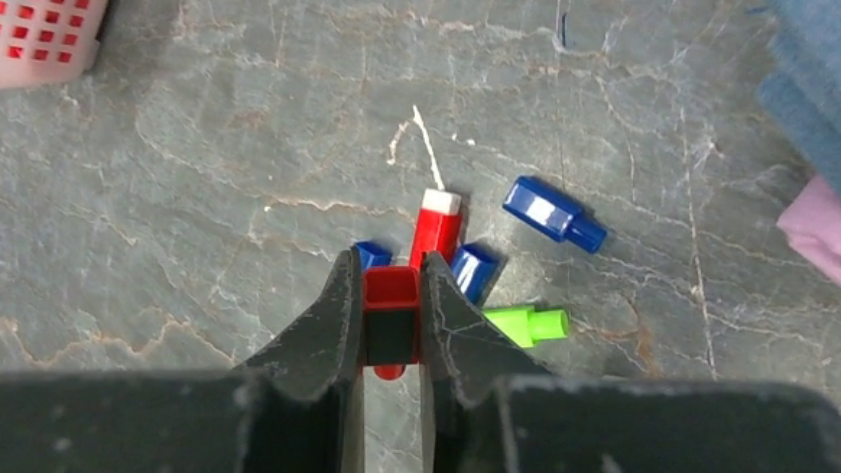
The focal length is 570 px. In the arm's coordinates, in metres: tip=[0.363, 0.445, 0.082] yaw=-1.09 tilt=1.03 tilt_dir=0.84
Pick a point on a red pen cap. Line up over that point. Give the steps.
Red pen cap: at (392, 291)
Going straight down, the gripper lands at: (474, 260)
Offset right in the image ≈ 0.012 m, ignoring height (the point only appears left of the landing spot because of the viewpoint)
Offset up in the image ≈ -0.003 m
Image right, in the arm's axes = (cos(yaw), sin(yaw)) = (cos(-1.09), sin(-1.09)) = (0.462, -0.887)
Image up, in the arm's axes = (-sin(yaw), cos(yaw)) = (0.887, 0.462)
Move = offset right × image right + offset up × image up = 0.012 × (0.462, -0.887) + (-0.003) × (0.887, 0.462) = (0.003, -0.012) m
Goal = tip + move = (0.363, 0.445) + (0.003, -0.012) = (0.366, 0.433) m
Length of the move = √(0.003² + (-0.012)²) = 0.012 m
Already lined up (within 0.02 m)? 0.012 < 0.02, so yes
